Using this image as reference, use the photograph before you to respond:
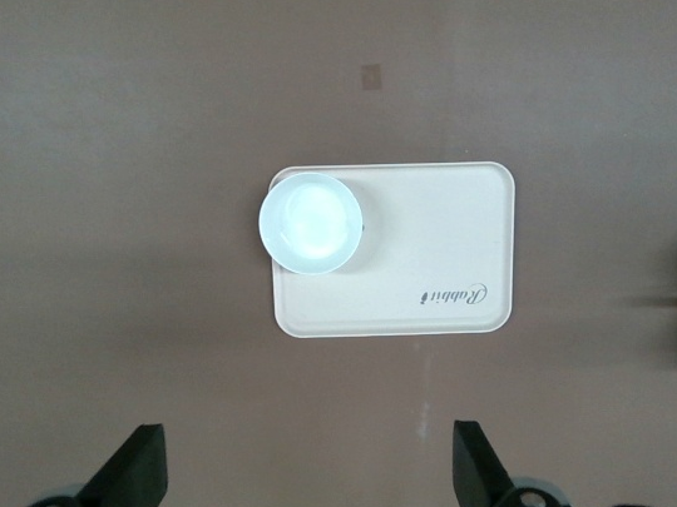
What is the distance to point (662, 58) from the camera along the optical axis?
579 millimetres

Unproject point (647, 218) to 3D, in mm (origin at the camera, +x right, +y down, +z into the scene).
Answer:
(395, -45, 613)

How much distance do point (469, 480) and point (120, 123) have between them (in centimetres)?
59.4

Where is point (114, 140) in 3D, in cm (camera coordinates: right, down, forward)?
(-27.5, -13.9, 59.5)

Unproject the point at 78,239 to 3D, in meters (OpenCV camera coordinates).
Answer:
(-0.330, -0.018, 0.616)

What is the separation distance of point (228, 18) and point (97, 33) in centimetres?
15.9

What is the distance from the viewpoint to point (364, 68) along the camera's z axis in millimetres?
581

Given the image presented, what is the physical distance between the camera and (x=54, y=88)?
585 millimetres

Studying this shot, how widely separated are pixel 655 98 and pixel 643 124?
0.110 feet

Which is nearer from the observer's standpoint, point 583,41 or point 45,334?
point 583,41

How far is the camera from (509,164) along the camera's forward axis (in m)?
0.601

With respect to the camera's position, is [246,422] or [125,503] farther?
[246,422]

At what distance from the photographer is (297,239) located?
59.8 centimetres

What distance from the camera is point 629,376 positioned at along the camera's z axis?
0.648 meters

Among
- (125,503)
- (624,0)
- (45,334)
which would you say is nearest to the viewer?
(125,503)

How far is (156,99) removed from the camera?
58.7 centimetres

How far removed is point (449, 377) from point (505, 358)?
0.258 feet

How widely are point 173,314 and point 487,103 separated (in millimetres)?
477

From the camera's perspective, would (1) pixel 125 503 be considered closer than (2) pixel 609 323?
Yes

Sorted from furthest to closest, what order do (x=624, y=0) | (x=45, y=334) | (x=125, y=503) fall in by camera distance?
(x=45, y=334) → (x=624, y=0) → (x=125, y=503)

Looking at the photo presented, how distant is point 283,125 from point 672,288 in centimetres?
54.5

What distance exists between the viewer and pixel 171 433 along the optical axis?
25.93 inches

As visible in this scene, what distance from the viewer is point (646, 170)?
60.3cm
